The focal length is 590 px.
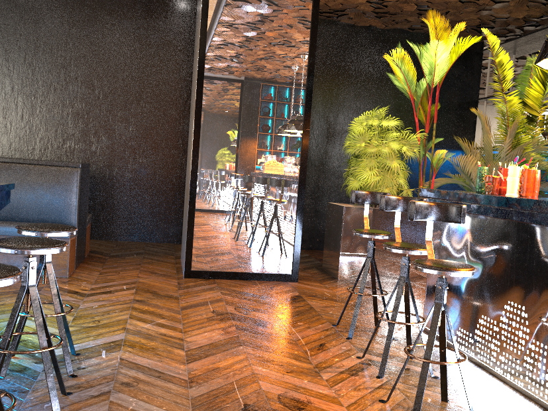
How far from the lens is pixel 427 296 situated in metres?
4.76

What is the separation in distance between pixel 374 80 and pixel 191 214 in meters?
4.52

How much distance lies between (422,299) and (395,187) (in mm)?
1446

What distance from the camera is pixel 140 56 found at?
8.74m

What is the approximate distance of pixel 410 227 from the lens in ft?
23.0

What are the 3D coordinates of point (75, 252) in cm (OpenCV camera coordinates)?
(-210, 50, 632)

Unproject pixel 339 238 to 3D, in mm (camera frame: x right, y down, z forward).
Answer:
(776, 396, 6914)

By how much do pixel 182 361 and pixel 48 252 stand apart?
1.32m

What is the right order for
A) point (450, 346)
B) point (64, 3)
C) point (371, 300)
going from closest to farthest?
point (450, 346)
point (371, 300)
point (64, 3)

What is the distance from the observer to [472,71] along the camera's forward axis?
9710mm

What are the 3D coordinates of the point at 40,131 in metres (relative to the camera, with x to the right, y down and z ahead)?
(-3.35, -1.06, 8.57)

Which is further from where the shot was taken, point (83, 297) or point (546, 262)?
point (83, 297)

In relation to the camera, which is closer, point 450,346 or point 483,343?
point 483,343

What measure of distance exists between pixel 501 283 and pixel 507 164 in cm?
340

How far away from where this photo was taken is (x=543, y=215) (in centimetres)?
319

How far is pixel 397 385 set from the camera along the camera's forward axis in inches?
136

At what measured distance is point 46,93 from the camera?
28.0ft

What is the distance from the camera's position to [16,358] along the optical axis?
137 inches

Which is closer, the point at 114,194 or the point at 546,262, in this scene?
the point at 546,262

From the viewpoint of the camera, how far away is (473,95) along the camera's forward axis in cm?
974

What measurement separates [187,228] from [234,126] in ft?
3.92

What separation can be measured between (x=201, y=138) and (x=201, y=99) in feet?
1.34

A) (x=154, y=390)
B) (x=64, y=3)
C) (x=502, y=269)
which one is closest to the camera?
(x=154, y=390)
